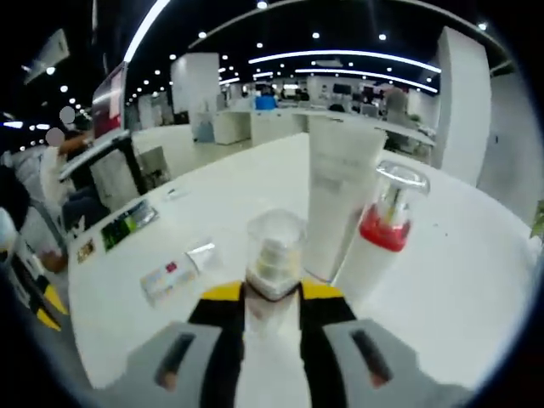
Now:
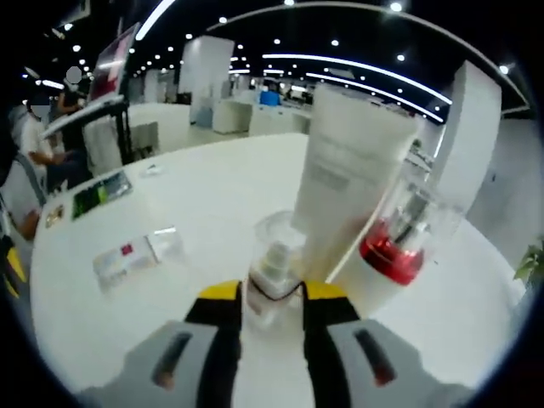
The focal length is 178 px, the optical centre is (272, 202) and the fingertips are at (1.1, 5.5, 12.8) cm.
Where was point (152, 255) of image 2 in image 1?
[195, 269]
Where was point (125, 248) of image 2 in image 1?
[169, 266]
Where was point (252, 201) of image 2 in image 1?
[270, 206]
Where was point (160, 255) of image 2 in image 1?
[201, 267]
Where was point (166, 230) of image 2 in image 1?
[205, 246]
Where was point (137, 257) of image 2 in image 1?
[181, 273]
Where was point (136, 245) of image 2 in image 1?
[179, 262]
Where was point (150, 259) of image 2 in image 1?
[193, 272]
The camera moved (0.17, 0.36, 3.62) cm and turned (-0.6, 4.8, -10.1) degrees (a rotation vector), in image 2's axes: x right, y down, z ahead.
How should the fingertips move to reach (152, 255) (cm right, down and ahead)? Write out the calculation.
In image 1: (195, 269)
Lens distortion: too large to triangulate
Depth by eye: about 16.1 cm
Right of the camera: about -13.5 cm
Down from the camera: about 6.0 cm
From the fingertips = (right, down, depth) - fingertips = (-13.5, 6.0, 16.1) - (1.1, 5.5, 12.8) = (-14.6, 0.5, 3.3) cm
Between the fingers? no
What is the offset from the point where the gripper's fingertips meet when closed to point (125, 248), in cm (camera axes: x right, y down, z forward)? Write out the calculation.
In image 1: (169, 266)
Lens distortion: too large to triangulate
Depth by eye: about 14.2 cm
Right of the camera: about -16.3 cm
Down from the camera: about 5.1 cm
From the fingertips = (right, down, depth) - fingertips = (-16.3, 5.1, 14.2) - (1.1, 5.5, 12.8) = (-17.4, -0.4, 1.4) cm
Between the fingers? no
